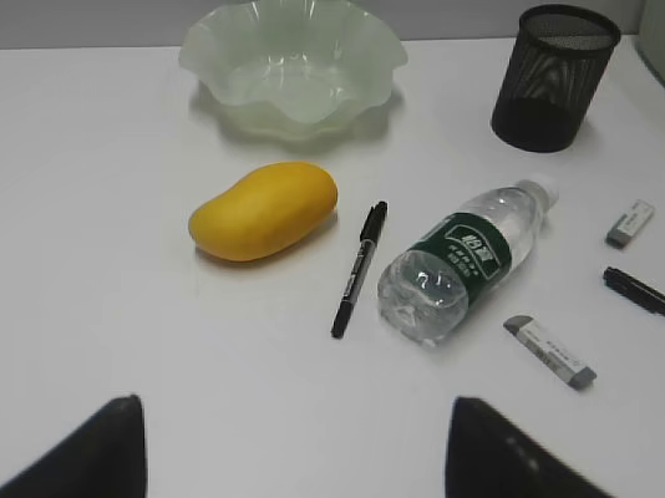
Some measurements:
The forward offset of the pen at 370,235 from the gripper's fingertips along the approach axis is 0.358 m.
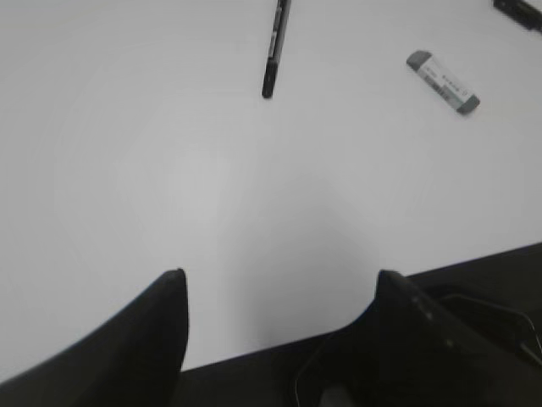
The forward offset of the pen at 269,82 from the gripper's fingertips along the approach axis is 0.241 m.
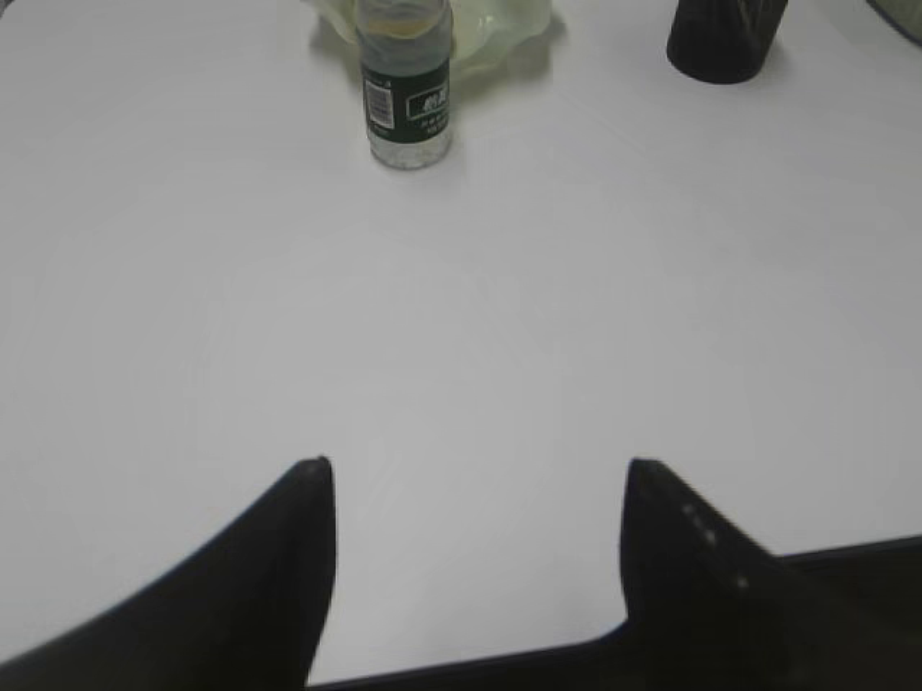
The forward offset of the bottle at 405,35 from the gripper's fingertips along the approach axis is 0.357 m.
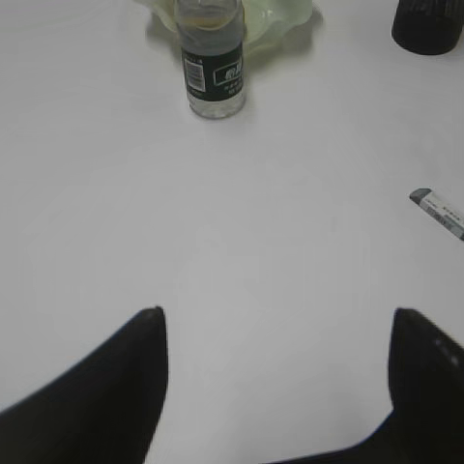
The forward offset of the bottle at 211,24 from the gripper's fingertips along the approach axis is 0.337 m.
